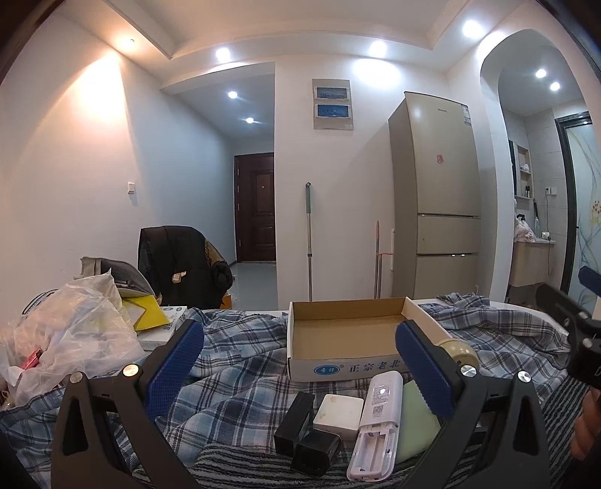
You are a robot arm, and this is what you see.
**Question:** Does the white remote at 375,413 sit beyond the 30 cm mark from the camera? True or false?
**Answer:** False

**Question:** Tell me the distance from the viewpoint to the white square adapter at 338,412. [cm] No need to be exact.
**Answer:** Looks like 19 cm.

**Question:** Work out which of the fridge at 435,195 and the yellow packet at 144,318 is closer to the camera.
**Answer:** The yellow packet is nearer.

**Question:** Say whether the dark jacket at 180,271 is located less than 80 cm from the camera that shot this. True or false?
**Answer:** False

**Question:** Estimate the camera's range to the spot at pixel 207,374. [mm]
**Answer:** Looks like 257 mm.

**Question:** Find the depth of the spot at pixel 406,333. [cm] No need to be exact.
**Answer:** Looks like 9 cm.

